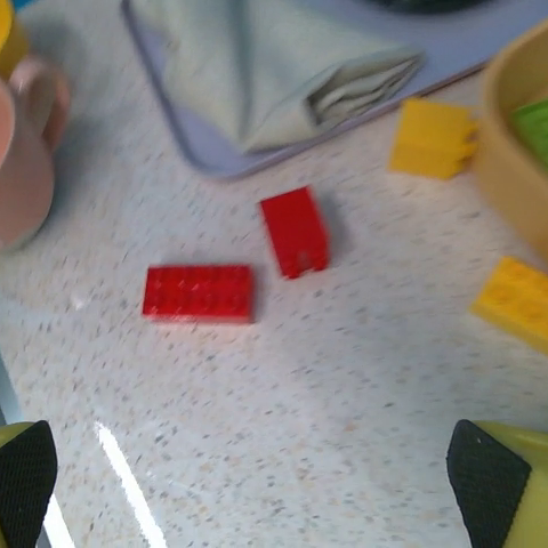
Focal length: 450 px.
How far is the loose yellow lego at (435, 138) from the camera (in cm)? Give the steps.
Physical size ≈ 4.2 cm
Edge pixels: (428, 176), (443, 103)
Apparent size = √((443 - 428)² + (176 - 103)²) = 75 px
Distance from the camera = focal length × physical size / apparent size = 450 × 4.2 / 75 = 25.2 cm
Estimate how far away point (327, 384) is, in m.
0.25
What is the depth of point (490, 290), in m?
0.23
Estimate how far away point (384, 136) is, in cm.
29.4
